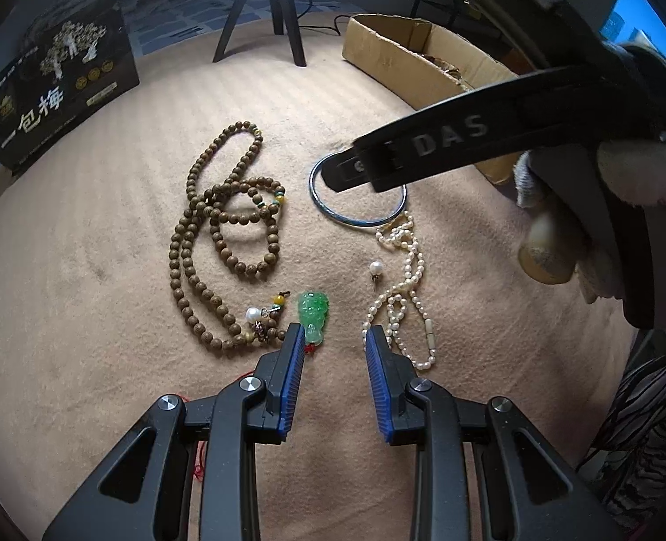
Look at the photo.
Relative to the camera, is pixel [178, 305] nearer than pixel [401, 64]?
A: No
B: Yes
B
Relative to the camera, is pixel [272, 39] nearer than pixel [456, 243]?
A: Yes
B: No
B
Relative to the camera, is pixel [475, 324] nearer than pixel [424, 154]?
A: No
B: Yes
A
